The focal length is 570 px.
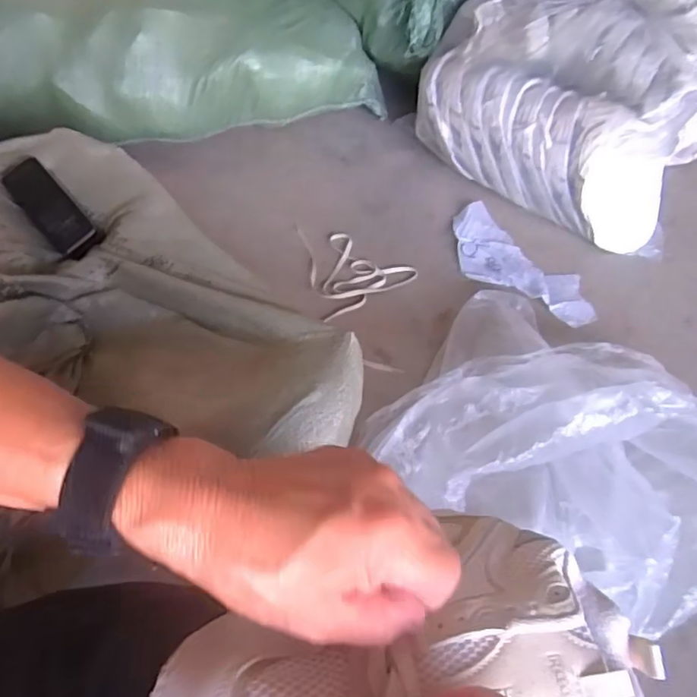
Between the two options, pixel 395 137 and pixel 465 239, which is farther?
pixel 395 137

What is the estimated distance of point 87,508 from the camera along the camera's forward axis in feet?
0.680

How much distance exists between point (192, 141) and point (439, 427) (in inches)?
34.08

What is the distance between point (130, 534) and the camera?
0.207m

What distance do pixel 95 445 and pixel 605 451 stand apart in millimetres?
584

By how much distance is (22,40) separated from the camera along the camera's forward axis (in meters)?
0.999

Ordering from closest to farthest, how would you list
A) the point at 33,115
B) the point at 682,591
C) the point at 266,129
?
the point at 682,591 < the point at 33,115 < the point at 266,129

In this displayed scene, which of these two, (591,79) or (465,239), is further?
(465,239)

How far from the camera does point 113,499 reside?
207 mm

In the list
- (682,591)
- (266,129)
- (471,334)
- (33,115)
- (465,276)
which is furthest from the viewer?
(266,129)

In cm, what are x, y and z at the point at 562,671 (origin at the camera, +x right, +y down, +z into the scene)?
(9.6, 14.4, 25.6)

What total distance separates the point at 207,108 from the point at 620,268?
31.48 inches

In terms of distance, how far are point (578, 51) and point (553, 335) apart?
422 millimetres

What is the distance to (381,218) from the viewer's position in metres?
1.033

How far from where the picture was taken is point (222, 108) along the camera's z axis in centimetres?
109.5

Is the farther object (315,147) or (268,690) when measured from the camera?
(315,147)

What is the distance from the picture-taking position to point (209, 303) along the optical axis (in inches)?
26.79

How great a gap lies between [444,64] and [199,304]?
65.4 cm

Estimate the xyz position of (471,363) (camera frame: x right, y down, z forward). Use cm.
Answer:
(17.1, 2.0, 79.5)

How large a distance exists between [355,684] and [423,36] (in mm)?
1083

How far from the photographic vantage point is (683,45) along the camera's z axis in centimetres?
79.9

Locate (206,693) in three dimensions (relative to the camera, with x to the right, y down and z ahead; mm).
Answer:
(-57, 138, 230)

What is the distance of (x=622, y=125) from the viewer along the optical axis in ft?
2.733
